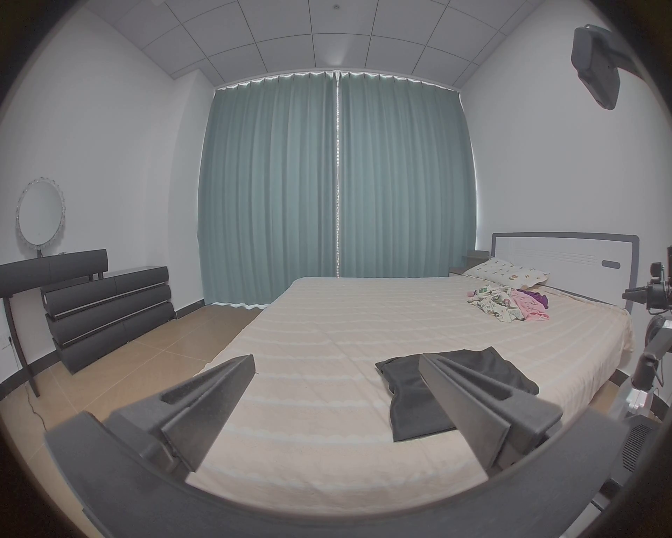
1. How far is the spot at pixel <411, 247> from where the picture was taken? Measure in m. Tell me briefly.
1.91 m from the camera.
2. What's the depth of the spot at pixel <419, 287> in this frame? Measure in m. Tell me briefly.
Approximately 1.22 m.
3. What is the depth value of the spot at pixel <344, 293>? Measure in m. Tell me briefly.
Roughly 1.08 m from the viewpoint.
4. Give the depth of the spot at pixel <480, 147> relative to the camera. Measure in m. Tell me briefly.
1.55 m or so.
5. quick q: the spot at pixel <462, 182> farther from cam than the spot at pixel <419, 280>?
Yes.
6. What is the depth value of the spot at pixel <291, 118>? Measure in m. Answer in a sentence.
I'd estimate 1.66 m.
